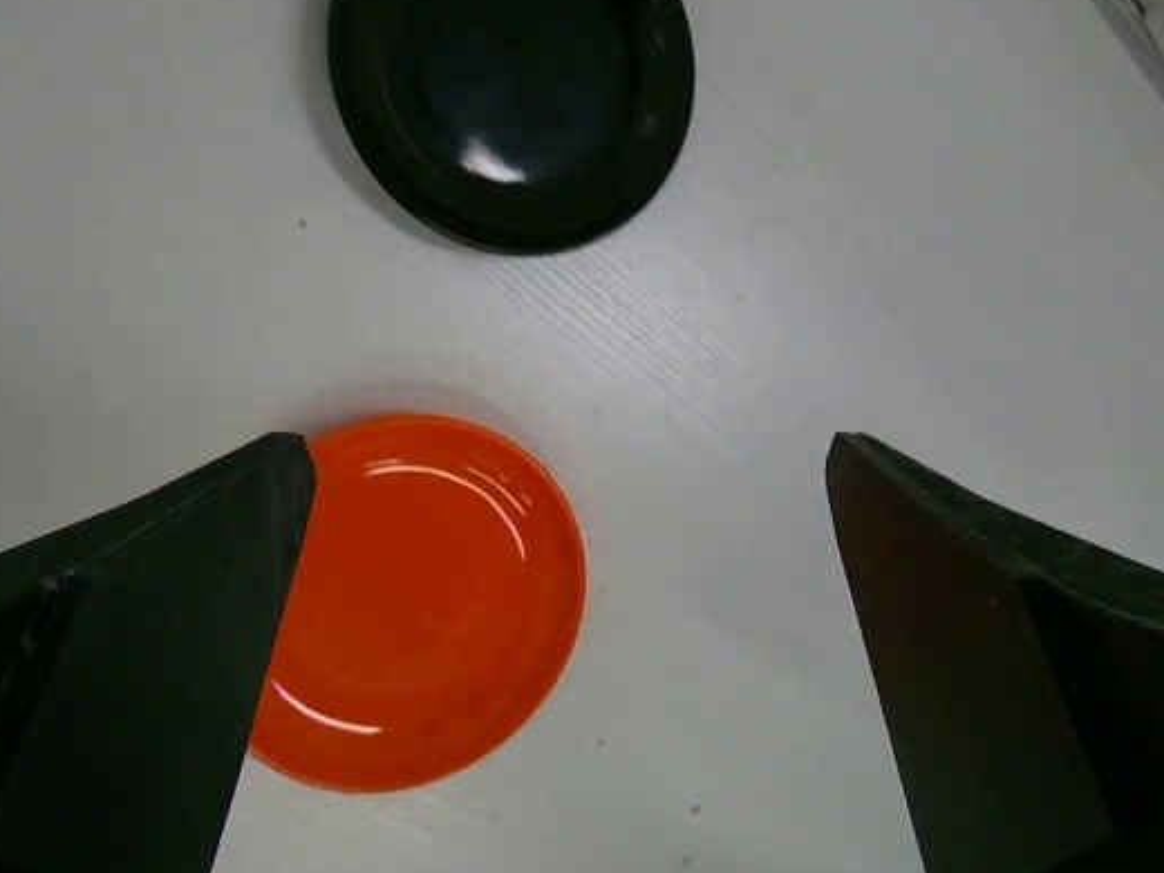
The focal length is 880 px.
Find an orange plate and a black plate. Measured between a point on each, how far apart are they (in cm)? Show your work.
Orange plate: pixel (437, 598), depth: about 36.0 cm
Black plate: pixel (511, 41), depth: about 34.7 cm
Difference in the image plane: about 22.7 cm
Depth difference = 36.0 - 34.7 = 1.3 cm
Total distance = sqrt(difference in the image plane^2 + depth difference^2) = sqrt(22.7^2 + 1.3^2) = 22.7 cm
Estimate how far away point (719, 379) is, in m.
0.41
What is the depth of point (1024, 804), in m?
0.08
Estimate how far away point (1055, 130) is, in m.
0.49
